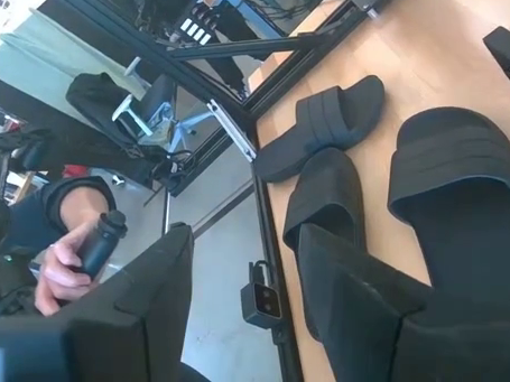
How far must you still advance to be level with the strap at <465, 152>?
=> Roughly 22.2 cm.
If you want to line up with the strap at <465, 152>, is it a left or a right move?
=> Right.
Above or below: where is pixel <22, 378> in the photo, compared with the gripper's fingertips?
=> Below.
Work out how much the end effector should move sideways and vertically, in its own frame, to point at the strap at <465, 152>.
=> Right 21.5 cm; down 3.6 cm.
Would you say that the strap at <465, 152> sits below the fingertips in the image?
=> No.
